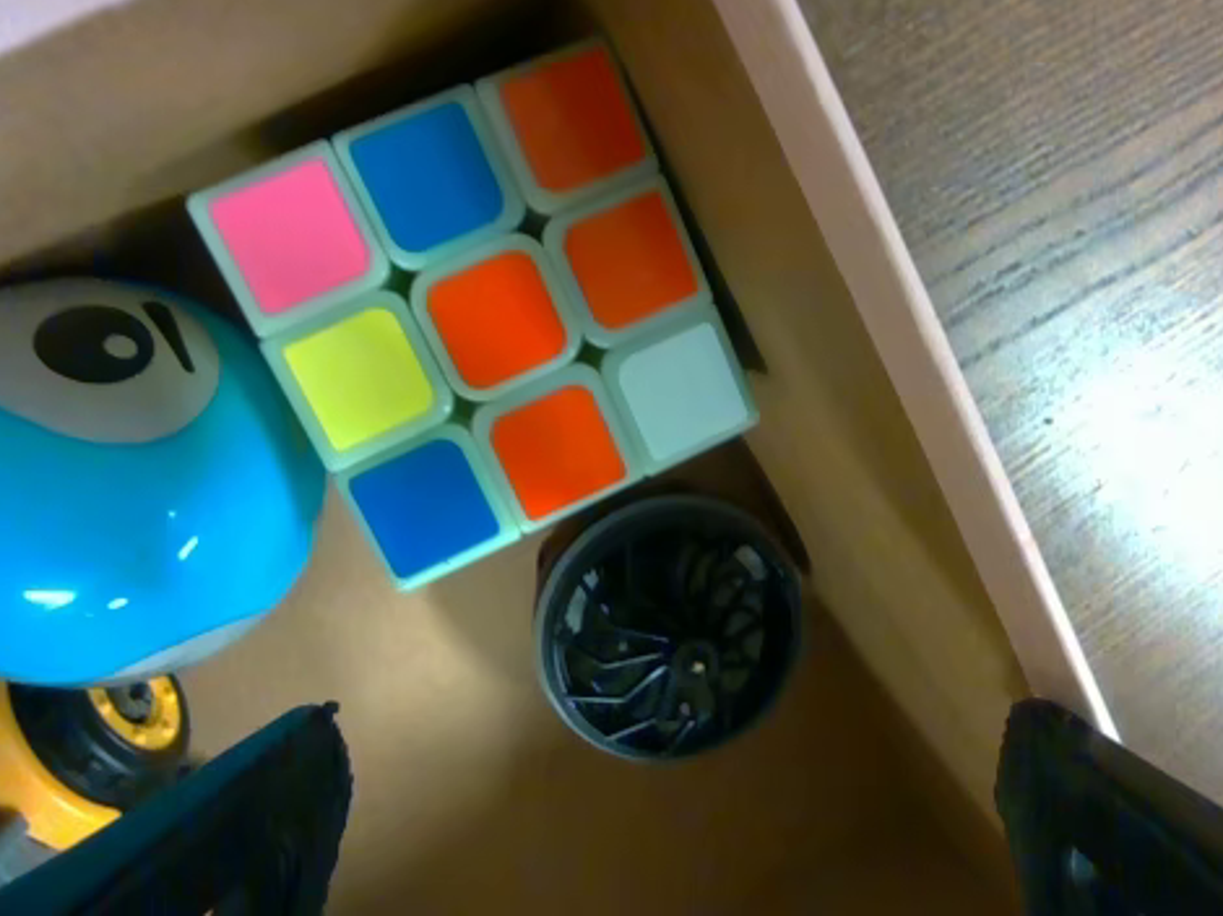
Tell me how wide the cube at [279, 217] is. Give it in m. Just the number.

0.018

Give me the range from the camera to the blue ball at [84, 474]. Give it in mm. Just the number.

105

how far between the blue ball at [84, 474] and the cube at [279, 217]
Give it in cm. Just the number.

4.1

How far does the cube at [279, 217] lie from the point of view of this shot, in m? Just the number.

0.104

